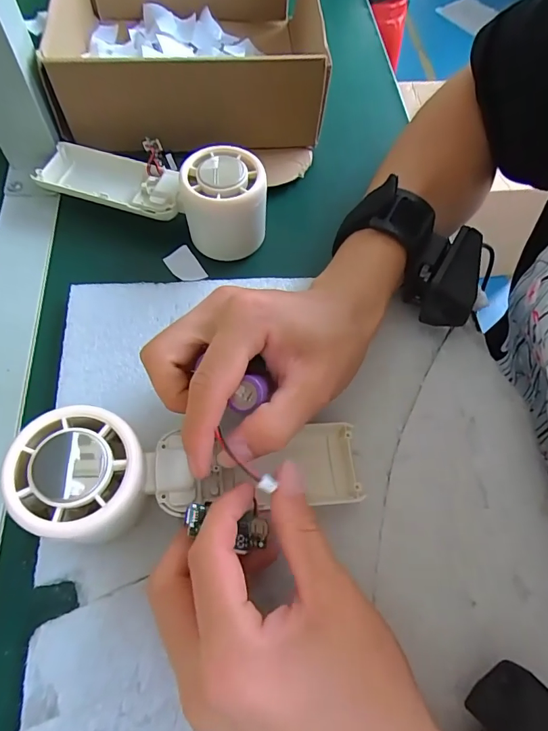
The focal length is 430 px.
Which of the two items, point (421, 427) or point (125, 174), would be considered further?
point (125, 174)

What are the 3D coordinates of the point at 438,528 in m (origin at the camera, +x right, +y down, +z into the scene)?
(0.089, 0.088, 0.235)

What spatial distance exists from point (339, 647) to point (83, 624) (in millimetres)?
124

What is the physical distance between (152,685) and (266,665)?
0.301 feet

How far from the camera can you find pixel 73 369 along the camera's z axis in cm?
25.9

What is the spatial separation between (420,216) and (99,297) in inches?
8.23

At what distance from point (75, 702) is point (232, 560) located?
107 mm

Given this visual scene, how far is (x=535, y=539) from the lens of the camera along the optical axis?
0.765 ft

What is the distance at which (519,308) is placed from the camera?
27.7 cm

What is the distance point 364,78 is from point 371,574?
1.435 feet

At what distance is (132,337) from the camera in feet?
0.889

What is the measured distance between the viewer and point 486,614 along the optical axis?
21.6 centimetres

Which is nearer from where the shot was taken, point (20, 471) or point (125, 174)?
point (20, 471)

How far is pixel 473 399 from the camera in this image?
266 millimetres

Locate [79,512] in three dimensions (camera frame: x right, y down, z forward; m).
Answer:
(-0.080, 0.061, 0.179)

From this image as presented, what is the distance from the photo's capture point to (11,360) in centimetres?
27.3

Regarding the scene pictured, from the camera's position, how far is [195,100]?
1.047 feet

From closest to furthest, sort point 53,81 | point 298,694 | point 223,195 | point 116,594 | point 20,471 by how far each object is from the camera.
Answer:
point 298,694 < point 20,471 < point 116,594 < point 223,195 < point 53,81

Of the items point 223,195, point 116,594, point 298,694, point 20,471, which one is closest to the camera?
point 298,694

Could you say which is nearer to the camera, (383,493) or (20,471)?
(20,471)

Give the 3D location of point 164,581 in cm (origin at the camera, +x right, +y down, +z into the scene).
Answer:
(-4.5, 8.8, 17.6)

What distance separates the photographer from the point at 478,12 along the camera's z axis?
2.095m

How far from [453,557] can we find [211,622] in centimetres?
14.3
